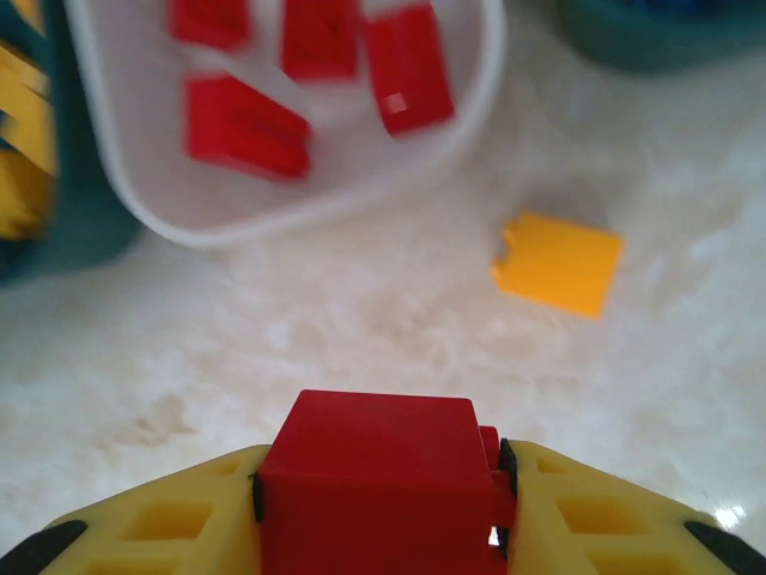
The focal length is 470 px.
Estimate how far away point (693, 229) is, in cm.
18.7
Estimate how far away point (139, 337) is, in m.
0.277
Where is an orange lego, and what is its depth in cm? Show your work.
Pixel: (559, 265)
Edge pixels: (500, 248), (612, 278)
Span in the image = √((612 − 500)² + (278 − 248)²) = 116 px
Physical span ≈ 4.2 cm
Distance from the camera = focal length × physical span ÷ span in the image = 470 × 4.2 ÷ 116 = 17.0 cm
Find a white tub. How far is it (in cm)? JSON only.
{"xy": [479, 107], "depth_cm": 14.7}
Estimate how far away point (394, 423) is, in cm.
9.2
